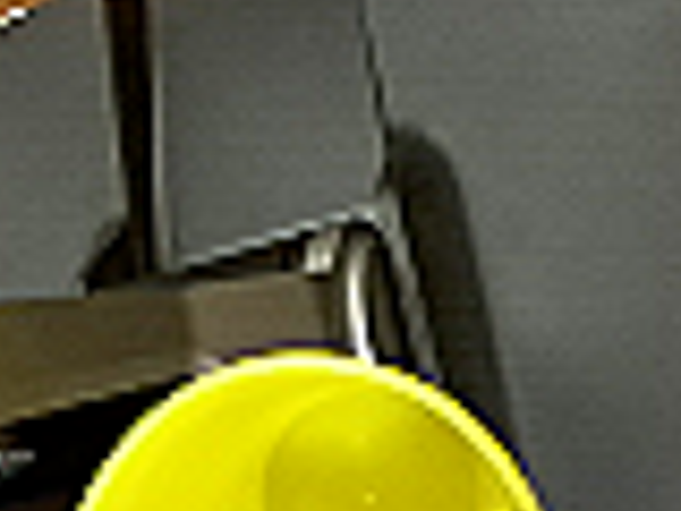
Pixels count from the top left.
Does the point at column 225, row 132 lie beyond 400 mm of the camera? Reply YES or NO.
YES
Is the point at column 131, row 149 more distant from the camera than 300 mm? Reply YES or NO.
YES
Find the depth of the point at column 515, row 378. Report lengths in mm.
396
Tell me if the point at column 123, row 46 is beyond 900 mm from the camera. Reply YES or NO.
NO
